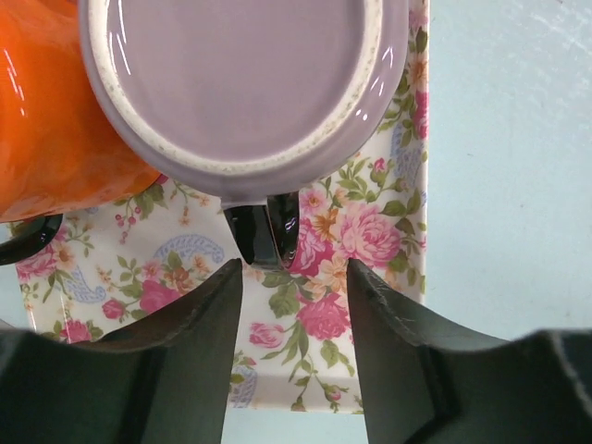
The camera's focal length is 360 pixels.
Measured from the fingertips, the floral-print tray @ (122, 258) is 4 inches away.
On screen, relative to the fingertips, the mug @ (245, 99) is higher.
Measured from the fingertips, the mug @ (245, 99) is 3 inches away.
